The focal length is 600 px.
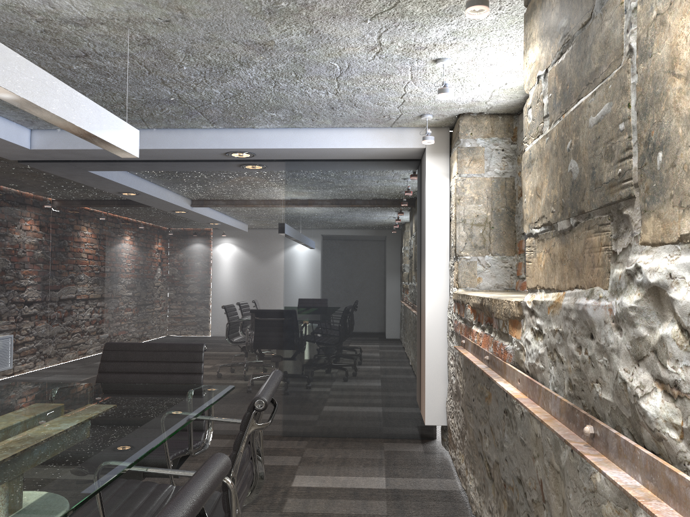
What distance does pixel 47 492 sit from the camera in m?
1.18

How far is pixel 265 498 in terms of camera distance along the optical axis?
10.1 feet

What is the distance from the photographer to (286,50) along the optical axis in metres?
2.65

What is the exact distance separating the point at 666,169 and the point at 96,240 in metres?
4.21

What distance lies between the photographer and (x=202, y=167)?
444 cm

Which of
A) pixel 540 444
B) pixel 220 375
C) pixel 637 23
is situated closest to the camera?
pixel 637 23

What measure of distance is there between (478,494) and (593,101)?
2025 millimetres

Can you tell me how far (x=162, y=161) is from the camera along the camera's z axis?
14.6 ft

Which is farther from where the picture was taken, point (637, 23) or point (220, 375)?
point (220, 375)

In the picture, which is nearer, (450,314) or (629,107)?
(629,107)

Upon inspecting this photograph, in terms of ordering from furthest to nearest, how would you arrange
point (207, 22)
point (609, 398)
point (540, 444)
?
point (207, 22)
point (540, 444)
point (609, 398)

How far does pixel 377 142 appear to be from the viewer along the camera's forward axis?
13.0ft

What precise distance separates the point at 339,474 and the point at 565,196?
8.17ft

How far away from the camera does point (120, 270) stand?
4441 mm

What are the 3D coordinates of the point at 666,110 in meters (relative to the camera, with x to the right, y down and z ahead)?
(0.54, -0.25, 1.00)

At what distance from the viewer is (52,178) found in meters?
4.50

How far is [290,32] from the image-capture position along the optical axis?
246 centimetres

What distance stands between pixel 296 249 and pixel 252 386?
1053mm

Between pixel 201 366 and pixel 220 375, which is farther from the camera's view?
pixel 220 375

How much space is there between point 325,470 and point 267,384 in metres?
2.07

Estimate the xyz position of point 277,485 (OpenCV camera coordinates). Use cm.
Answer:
(-37, 125, 328)

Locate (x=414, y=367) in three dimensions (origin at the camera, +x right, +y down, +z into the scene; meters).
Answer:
(0.49, 0.78, 4.28)

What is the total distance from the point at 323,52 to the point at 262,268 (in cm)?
205
